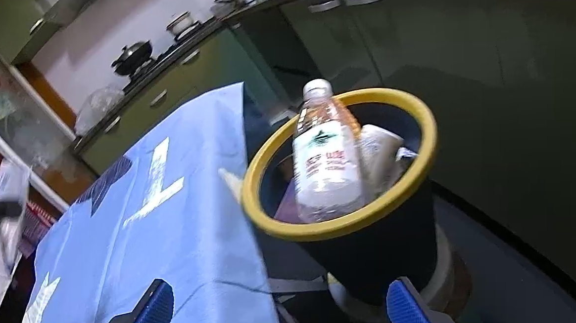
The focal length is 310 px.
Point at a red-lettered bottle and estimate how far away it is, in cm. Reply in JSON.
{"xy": [329, 189], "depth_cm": 27.0}
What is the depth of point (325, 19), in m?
0.746
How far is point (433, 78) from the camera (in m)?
0.561
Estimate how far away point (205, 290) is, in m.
0.218
